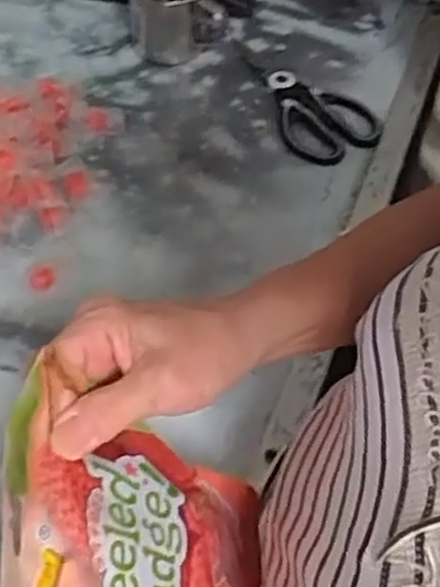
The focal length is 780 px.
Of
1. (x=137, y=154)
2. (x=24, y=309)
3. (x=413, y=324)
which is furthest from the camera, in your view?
(x=137, y=154)

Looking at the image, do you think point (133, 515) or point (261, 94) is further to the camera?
point (261, 94)

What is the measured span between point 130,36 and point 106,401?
1.906 ft

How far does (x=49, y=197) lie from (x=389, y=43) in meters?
0.396

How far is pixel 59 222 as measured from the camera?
0.668m

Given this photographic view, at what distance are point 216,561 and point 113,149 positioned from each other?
17.26 inches

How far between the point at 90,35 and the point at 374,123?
0.318 metres

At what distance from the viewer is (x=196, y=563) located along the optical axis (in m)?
0.372

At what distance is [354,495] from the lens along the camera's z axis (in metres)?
0.340

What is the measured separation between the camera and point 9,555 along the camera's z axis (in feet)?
0.988

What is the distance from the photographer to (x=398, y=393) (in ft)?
1.104

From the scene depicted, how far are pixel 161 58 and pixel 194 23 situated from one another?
0.050 metres

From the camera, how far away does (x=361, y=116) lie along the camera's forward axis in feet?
2.449

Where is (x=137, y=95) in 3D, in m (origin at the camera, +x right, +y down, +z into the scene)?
(-0.084, -0.199, 0.773)

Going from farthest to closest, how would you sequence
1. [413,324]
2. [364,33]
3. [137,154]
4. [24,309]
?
[364,33]
[137,154]
[24,309]
[413,324]

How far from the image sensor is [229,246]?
0.669 m

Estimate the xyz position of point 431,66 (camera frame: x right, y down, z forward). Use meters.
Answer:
(0.204, -0.223, 0.789)

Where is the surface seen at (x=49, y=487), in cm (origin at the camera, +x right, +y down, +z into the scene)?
(-7.2, 8.2, 33.0)

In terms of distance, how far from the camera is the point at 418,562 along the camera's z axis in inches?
11.30

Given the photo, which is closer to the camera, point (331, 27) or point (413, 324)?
point (413, 324)

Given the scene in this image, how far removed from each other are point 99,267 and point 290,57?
0.329m

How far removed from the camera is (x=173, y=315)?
374 millimetres

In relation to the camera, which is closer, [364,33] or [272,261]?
[272,261]
